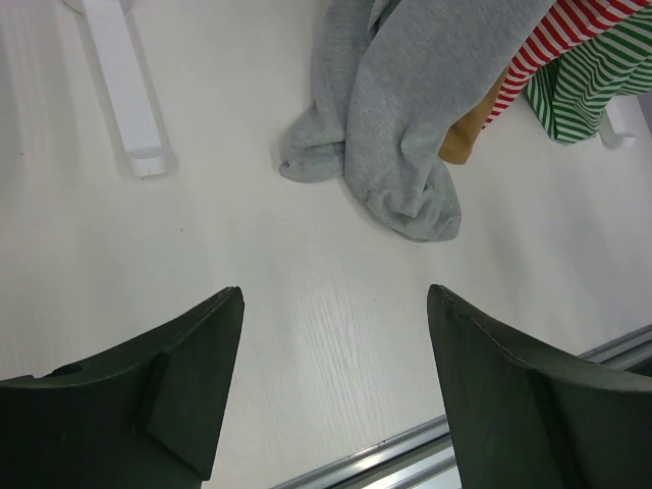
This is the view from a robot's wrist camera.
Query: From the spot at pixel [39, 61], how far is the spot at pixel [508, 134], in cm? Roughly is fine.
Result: 50
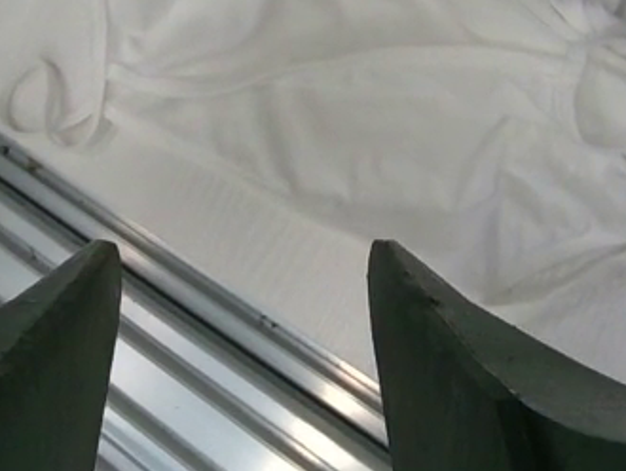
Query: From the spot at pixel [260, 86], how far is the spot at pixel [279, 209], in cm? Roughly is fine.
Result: 5
